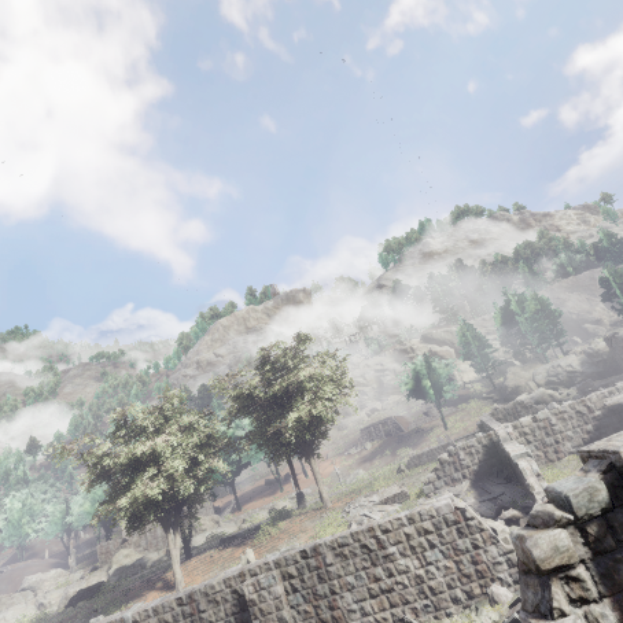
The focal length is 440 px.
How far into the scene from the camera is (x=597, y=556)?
268 inches

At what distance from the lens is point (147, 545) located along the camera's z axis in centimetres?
4778

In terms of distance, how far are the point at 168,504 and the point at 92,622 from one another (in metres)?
7.30

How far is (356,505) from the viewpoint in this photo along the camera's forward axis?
25277 mm

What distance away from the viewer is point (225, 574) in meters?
17.4

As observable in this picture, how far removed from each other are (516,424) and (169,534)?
20.2 metres

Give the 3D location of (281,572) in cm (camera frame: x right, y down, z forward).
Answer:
(-97, 901, 1632)

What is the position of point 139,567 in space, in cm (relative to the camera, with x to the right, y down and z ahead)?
(-1545, 2294, 4289)

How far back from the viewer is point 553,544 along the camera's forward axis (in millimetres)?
6790

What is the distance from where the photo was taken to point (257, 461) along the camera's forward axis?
58131mm

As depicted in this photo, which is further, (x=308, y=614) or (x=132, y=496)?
(x=132, y=496)

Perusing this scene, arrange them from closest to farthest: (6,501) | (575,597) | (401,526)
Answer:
(575,597), (401,526), (6,501)

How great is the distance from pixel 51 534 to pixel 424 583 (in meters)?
86.1

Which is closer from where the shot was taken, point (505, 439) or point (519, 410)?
point (505, 439)

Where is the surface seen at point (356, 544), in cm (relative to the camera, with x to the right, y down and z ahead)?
(156, 780, 1569)

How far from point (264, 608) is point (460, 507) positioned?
749 centimetres

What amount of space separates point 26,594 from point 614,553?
56.2 meters

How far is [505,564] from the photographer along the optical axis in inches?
562

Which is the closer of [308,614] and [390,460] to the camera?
[308,614]

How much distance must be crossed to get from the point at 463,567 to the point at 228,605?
8275mm

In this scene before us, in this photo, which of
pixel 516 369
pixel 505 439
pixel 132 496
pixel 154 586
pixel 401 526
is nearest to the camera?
pixel 401 526

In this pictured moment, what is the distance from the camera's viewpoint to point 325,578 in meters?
15.8

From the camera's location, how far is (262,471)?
264ft
